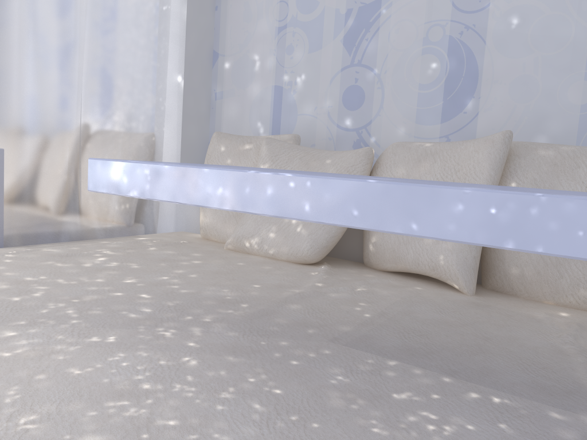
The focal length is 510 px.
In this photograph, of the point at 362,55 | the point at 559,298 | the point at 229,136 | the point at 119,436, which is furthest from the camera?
the point at 229,136

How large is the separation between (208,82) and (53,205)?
3.40 feet

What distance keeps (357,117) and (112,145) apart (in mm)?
1117

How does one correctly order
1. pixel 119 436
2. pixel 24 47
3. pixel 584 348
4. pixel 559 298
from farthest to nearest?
pixel 24 47 → pixel 559 298 → pixel 584 348 → pixel 119 436

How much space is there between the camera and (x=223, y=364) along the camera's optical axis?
87 cm

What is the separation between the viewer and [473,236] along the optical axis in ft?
1.94

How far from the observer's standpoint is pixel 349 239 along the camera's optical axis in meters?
2.06

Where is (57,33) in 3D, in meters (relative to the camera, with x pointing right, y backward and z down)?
(-0.95, -2.06, -0.75)

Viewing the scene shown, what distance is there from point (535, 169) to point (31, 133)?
1841mm

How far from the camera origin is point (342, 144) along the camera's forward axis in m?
2.28

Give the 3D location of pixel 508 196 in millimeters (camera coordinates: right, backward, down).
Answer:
(240, -568, -26)

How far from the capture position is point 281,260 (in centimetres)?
189

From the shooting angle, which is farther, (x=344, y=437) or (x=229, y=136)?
(x=229, y=136)

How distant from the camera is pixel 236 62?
8.50 ft

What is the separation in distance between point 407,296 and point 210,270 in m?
0.64

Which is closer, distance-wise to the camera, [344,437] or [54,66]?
[344,437]

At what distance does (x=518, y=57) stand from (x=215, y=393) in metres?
1.68

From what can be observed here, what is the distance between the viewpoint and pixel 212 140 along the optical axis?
2.40 m

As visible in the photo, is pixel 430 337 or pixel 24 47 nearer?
pixel 430 337

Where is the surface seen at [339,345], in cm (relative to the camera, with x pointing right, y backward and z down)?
(9, -104, 26)

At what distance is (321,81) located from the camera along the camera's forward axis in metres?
2.32

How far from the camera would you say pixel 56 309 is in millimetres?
1142

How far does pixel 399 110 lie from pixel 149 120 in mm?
1198
